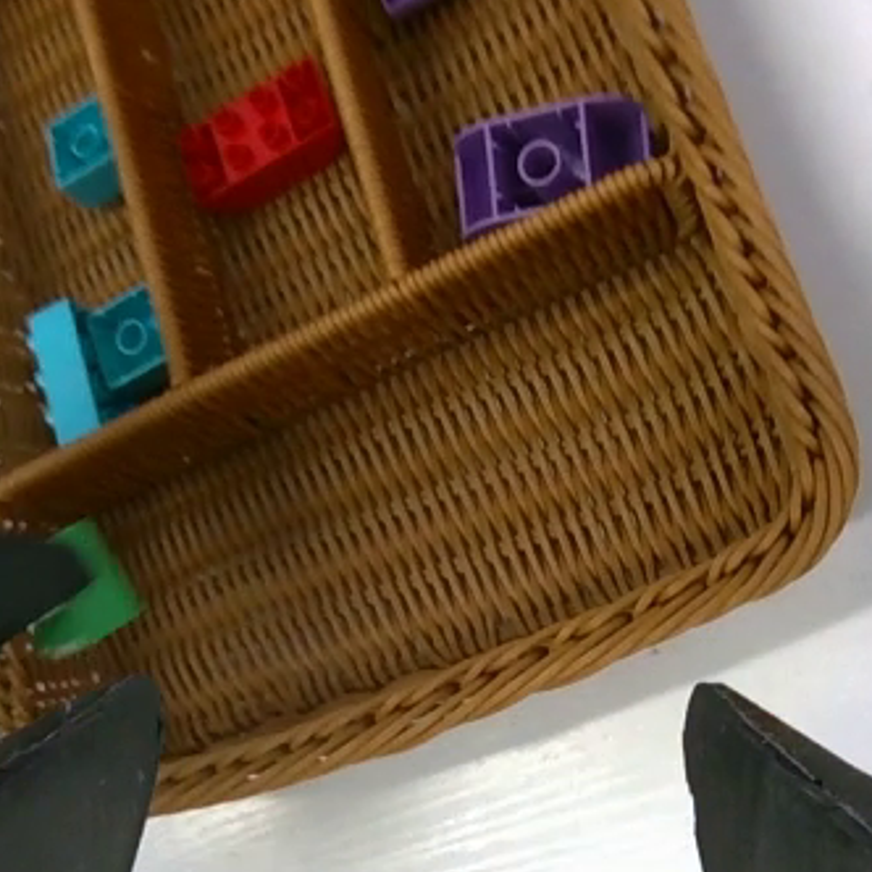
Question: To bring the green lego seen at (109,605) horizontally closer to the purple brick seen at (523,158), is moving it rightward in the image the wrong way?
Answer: no

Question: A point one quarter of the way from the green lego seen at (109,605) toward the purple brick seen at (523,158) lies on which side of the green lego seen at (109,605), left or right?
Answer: right

